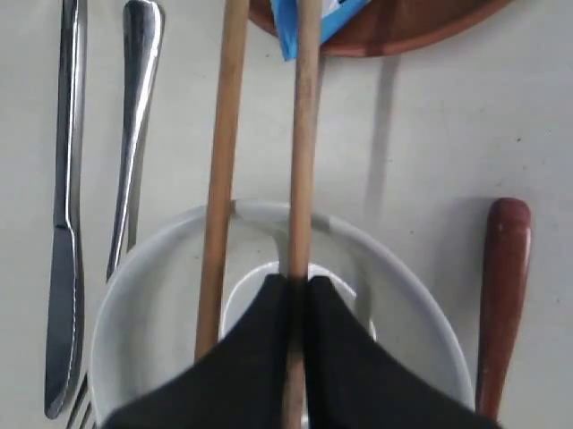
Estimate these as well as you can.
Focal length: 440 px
Input: Does this frame include the bowl? Answer yes or no.
Output: Yes
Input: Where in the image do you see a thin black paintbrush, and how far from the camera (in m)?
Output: Can't see any thin black paintbrush
Input: Locate a can and estimate the distance from the camera (m).
Output: Can not found
Input: What's the as-the-crow-flies distance from the spot at pixel <272, 293> to the spot at pixel <49, 349>? Report lengths in m. Number only.
Output: 0.183
Input: Where along the depth axis is the spot at pixel <366, 111>, counting from the camera? Report lengths in m. Number only.
Output: 0.178
